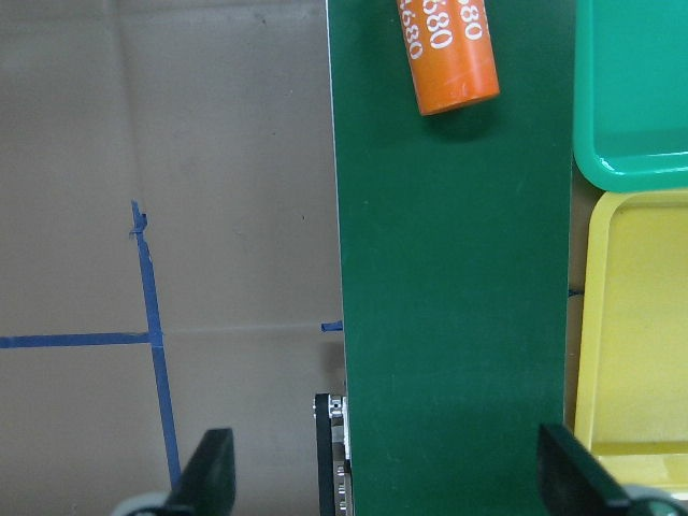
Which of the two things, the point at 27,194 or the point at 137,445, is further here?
the point at 137,445

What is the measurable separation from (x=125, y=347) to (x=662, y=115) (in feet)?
1.510

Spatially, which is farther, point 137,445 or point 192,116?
point 137,445

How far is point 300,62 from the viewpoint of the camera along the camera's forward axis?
0.367 metres

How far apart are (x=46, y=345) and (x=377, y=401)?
11.14 inches

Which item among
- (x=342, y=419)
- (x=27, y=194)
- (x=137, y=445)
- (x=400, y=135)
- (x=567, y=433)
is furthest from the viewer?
(x=137, y=445)

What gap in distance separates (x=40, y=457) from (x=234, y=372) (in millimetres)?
194

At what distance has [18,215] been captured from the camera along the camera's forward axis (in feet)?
1.288

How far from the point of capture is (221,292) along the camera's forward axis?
0.403m

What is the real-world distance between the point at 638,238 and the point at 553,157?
13.5 cm

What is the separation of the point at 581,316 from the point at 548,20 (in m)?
0.225

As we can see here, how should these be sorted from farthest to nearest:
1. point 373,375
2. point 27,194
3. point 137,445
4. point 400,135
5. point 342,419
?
point 137,445
point 27,194
point 342,419
point 373,375
point 400,135

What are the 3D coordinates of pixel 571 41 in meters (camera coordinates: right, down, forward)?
(0.132, -0.128, 0.297)

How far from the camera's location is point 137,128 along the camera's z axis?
14.90 inches

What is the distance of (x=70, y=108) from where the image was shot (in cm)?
37.6

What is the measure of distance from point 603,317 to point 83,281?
42.3 cm

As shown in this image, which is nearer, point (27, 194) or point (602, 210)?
point (602, 210)

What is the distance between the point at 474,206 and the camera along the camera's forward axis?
1.037 feet

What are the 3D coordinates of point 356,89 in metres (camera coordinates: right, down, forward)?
(0.004, -0.100, 0.301)

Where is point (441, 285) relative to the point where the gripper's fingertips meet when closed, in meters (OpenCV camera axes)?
(0.049, -0.040, 0.166)

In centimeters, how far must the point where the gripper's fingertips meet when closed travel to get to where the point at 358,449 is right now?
20.2

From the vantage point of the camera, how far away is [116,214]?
15.41 inches

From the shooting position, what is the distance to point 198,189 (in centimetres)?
38.7

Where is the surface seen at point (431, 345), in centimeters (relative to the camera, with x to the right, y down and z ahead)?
(5.5, 6.1, 33.3)

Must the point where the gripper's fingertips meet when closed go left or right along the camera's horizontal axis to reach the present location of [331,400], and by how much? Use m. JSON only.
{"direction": "left", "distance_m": 0.025}

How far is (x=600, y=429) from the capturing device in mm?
421

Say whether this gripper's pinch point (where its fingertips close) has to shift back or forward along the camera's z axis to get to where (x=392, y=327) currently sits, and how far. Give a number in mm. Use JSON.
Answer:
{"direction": "forward", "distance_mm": 171}
